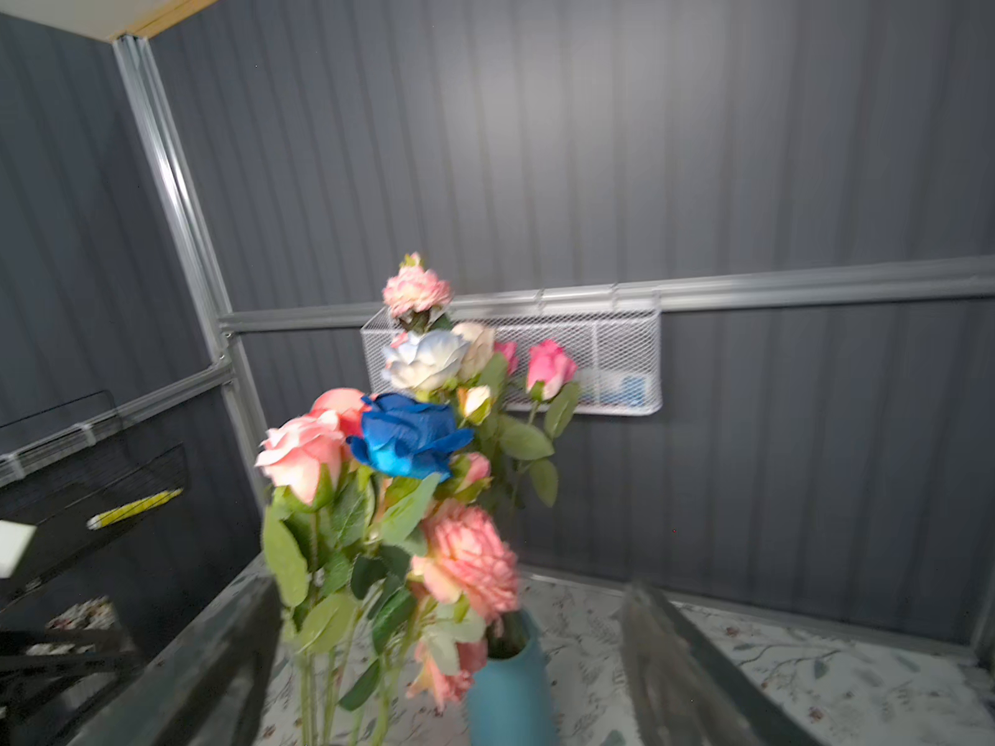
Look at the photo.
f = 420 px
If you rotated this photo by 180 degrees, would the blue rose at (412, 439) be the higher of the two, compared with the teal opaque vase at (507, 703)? no
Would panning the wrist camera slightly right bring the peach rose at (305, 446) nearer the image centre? no
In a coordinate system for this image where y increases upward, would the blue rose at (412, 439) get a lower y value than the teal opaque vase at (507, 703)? no
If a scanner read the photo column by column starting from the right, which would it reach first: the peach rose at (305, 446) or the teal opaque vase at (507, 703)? the teal opaque vase
